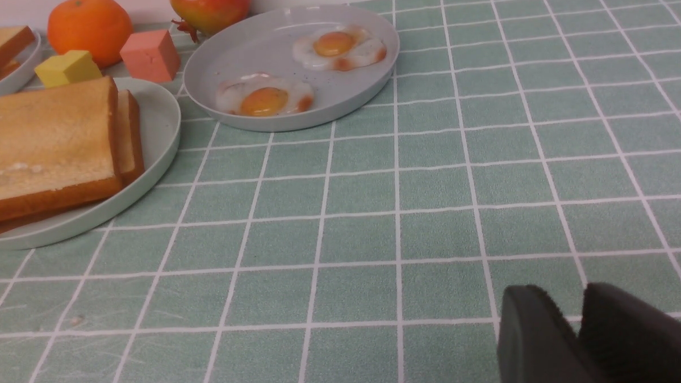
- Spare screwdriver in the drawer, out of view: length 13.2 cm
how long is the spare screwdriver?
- The spare screwdriver is 13.2 cm long.
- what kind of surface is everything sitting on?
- green and white grid tablecloth
- In this photo, does the plate at pixel column 162, row 128 lie less than 300 mm from the point the shot was taken from?
- Nope.
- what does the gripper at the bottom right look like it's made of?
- dark plastic or rubber
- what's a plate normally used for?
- serving food
